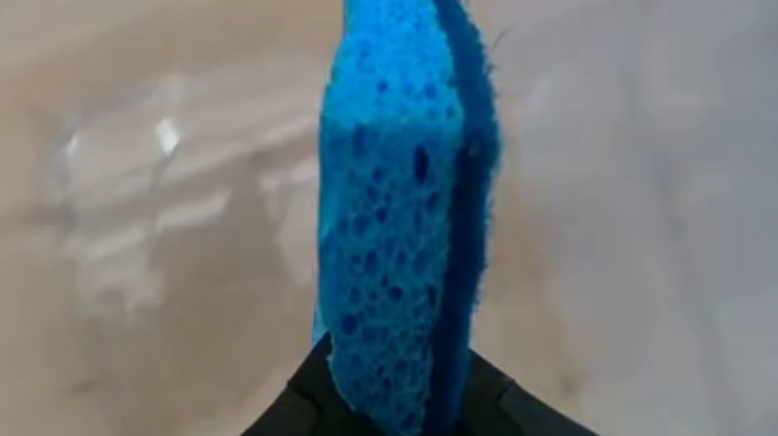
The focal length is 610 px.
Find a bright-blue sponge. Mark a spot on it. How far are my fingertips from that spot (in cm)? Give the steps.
Where the fingertips would meet: pixel (372, 329), depth: about 11.0 cm
Bright-blue sponge: pixel (409, 123), depth: about 6.1 cm
Forward = object depth - fingertip depth = 6.1 - 11.0 = -4.9 cm
Right of the fingertips: about -0.1 cm
Down from the fingertips: about -2.9 cm
Straight-line distance = sqrt(forward^2 + right^2 + down^2) = sqrt((-4.9)^2 + (-0.1)^2 + (-2.9)^2) = 5.7 cm
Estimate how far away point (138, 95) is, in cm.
21.3
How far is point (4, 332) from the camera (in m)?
0.198
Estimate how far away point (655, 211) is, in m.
0.254
